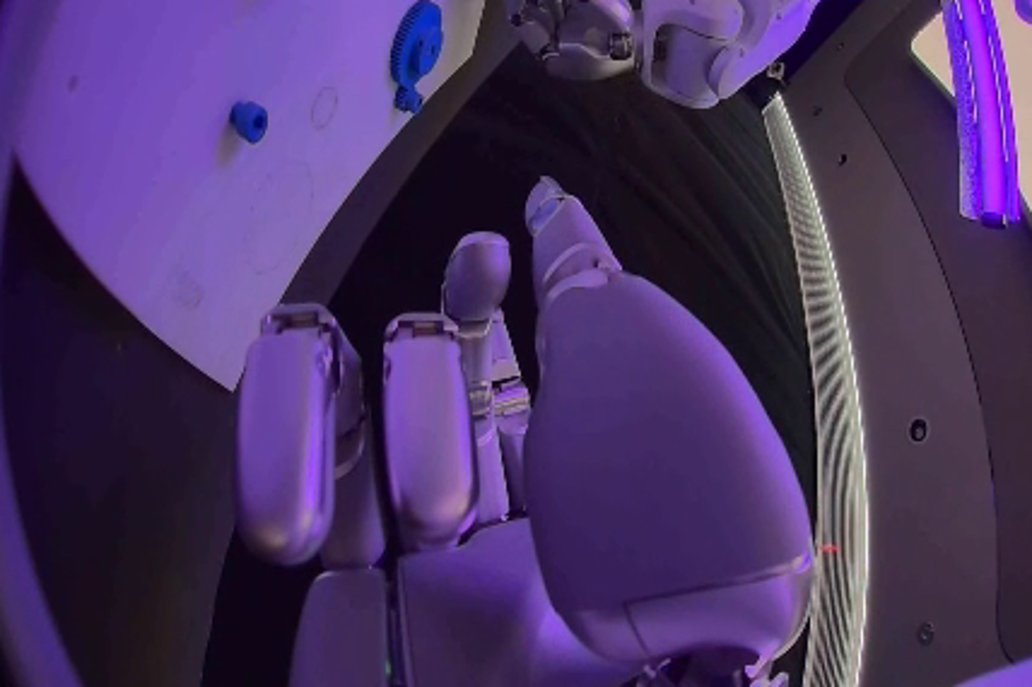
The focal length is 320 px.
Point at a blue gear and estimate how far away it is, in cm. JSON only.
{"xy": [415, 47], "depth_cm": 19.5}
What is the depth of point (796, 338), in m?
1.272
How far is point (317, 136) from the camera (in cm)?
15.6
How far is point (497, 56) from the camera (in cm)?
45.8
